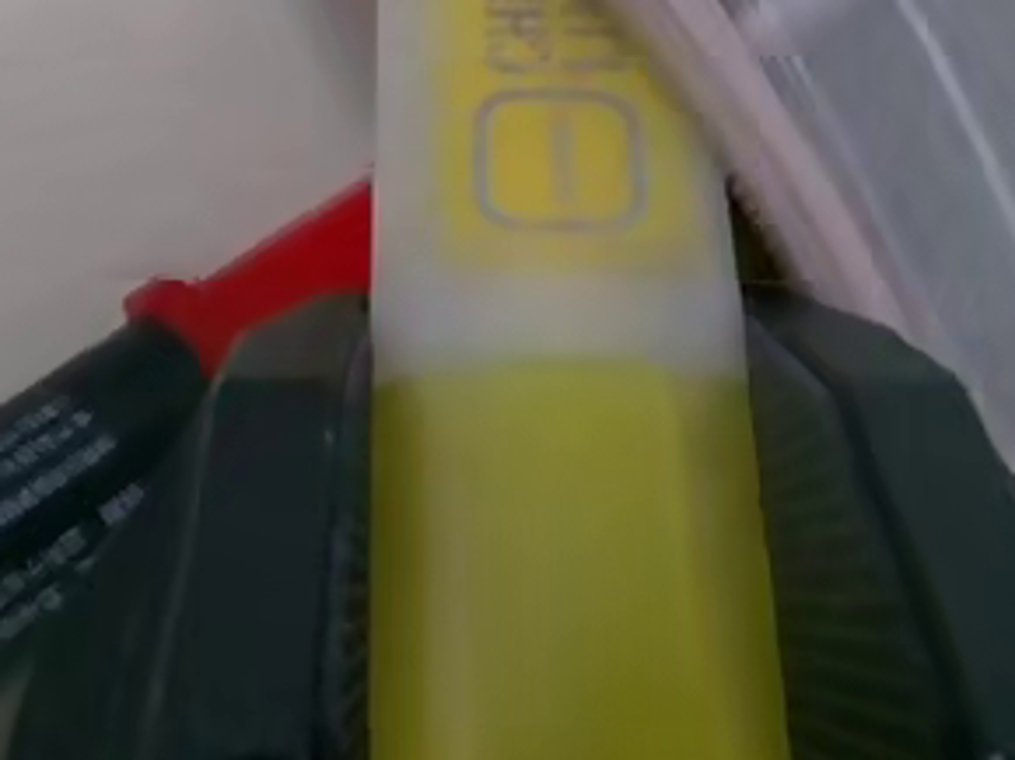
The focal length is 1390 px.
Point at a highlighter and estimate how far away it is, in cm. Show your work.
Location: (554, 541)
Edges: (376, 365), (743, 365)
Size in the image = 743 - 376 = 367 px
True size ≈ 2.3 cm
Distance = focal length × true size / size in the image = 1390 × 2.3 / 367 = 8.7 cm
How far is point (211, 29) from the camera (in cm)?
14.0
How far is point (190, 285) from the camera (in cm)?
12.3
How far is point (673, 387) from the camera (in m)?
0.09
